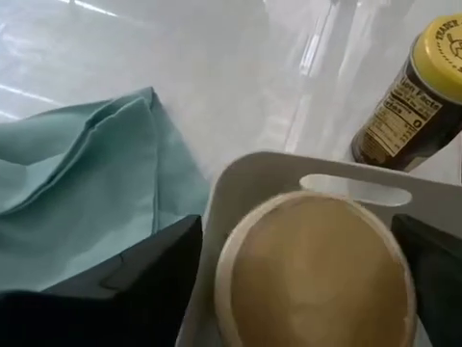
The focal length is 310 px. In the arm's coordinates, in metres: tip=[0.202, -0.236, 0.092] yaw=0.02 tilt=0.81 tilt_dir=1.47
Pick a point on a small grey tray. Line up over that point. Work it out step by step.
Small grey tray: at (248, 173)
Spot straight below the gripper: (299, 231)
Gap right in the image ≈ -0.017 m
Gap up in the image ≈ 0.036 m
Image right, in the arm's axes = (cos(yaw), sin(yaw)) = (cos(0.02), sin(0.02)) = (1.000, 0.020)
Image up, in the arm's axes = (-sin(yaw), cos(yaw)) = (-0.020, 1.000)
Move = gap right · image right + gap up · image up = -0.017 · (1.000, 0.020) + 0.036 · (-0.020, 1.000) = (-0.018, 0.036) m
New position = tip + move = (0.202, -0.236) + (-0.018, 0.036) = (0.184, -0.200) m
Distance to move = √((-0.018)² + 0.036²) = 0.040 m
Lined up already (within 0.02 m)? 0.040 ≥ 0.02, so no
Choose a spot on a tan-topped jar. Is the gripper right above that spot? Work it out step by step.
Tan-topped jar: at (312, 275)
Spot straight below the gripper: (299, 231)
Gap right in the image ≈ 0.000 m
Gap up in the image ≈ -0.017 m
Image right, in the arm's axes = (cos(yaw), sin(yaw)) = (cos(0.02), sin(0.02)) = (1.000, 0.020)
Image up, in the arm's axes = (-sin(yaw), cos(yaw)) = (-0.020, 1.000)
Move = gap right · image right + gap up · image up = 0.000 · (1.000, 0.020) + (-0.017) · (-0.020, 1.000) = (0.000, -0.017) m
New position = tip + move = (0.202, -0.236) + (0.000, -0.017) = (0.202, -0.253) m
Distance to move = √(0.000² + (-0.017)²) = 0.017 m
Lined up (within 0.02 m)? 0.017 < 0.02, so yes
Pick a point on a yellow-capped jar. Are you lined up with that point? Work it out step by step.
Yellow-capped jar: at (442, 92)
Spot straight below the gripper: (299, 231)
Gap right in the image ≈ 0.073 m
Gap up in the image ≈ 0.071 m
Image right, in the arm's axes = (cos(yaw), sin(yaw)) = (cos(0.02), sin(0.02)) = (1.000, 0.020)
Image up, in the arm's axes = (-sin(yaw), cos(yaw)) = (-0.020, 1.000)
Move = gap right · image right + gap up · image up = 0.073 · (1.000, 0.020) + 0.071 · (-0.020, 1.000) = (0.072, 0.072) m
New position = tip + move = (0.202, -0.236) + (0.072, 0.072) = (0.274, -0.164) m
Distance to move = √(0.072² + 0.072²) = 0.102 m
Lined up (within 0.02 m)? 0.102 ≥ 0.02, so no
